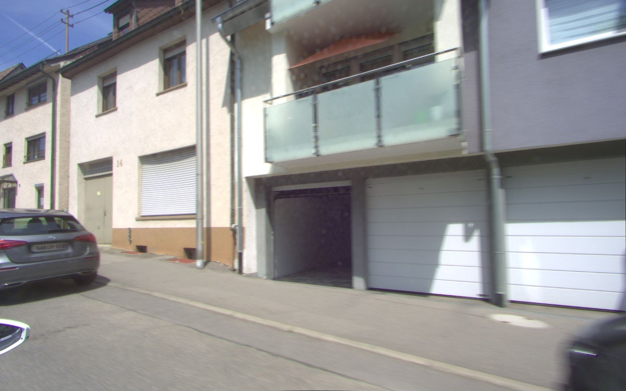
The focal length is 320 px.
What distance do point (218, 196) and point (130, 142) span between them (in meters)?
4.40

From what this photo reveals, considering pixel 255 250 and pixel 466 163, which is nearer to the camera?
pixel 466 163

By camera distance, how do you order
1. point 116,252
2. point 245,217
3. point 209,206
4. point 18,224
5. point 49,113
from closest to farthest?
point 18,224 < point 245,217 < point 209,206 < point 116,252 < point 49,113

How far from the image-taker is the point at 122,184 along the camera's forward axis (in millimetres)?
10511

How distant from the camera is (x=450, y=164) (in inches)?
226

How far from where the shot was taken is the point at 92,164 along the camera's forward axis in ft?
39.6

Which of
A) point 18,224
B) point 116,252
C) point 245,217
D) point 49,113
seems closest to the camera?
point 18,224

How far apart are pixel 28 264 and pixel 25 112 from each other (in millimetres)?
13918

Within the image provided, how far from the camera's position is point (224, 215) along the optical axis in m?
8.05

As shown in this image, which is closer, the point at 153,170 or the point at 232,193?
the point at 232,193

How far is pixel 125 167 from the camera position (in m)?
10.5

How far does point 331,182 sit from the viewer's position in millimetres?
7261

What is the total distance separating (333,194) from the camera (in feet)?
24.1

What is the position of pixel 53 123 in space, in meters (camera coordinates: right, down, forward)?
(-10.85, -3.14, 13.35)

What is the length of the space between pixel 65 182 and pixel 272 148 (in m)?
11.4

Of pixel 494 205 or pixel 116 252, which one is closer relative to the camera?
pixel 494 205

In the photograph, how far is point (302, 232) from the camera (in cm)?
948

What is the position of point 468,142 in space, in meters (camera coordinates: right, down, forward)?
(2.59, -0.94, 5.33)

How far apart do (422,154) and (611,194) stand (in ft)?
9.22

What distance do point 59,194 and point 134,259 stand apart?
24.6ft

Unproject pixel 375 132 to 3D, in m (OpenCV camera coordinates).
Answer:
(1.03, -1.10, 5.31)

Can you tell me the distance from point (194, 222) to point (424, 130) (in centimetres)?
638

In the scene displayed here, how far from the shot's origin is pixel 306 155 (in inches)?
240
